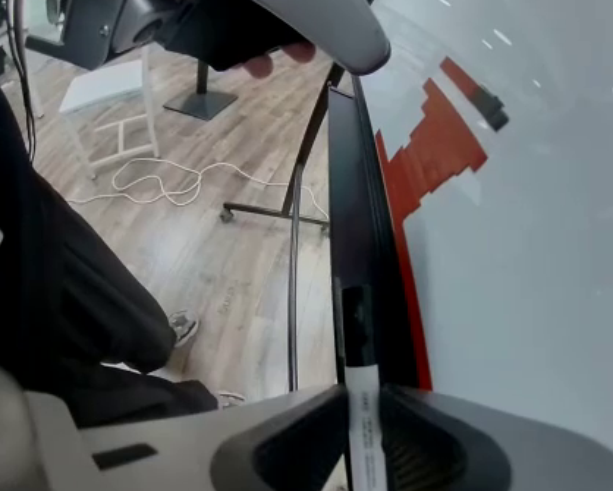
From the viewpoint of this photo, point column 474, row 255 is 8.4 centimeters away.
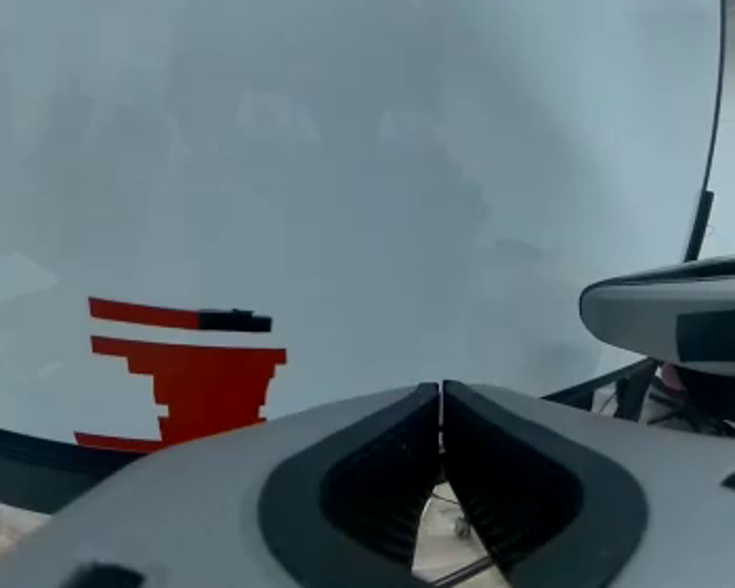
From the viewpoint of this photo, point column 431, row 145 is 16.3 centimeters away.
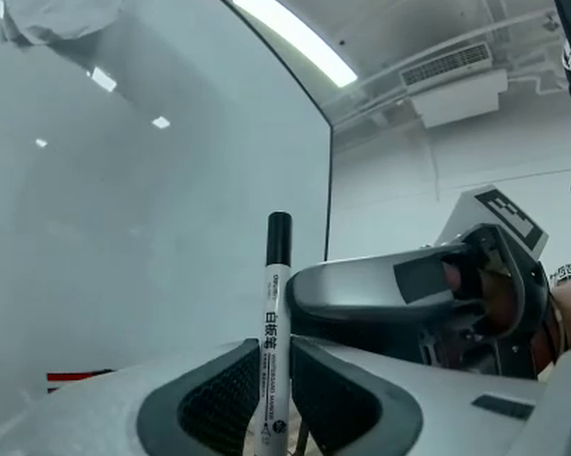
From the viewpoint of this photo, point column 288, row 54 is 174.4 centimeters away.
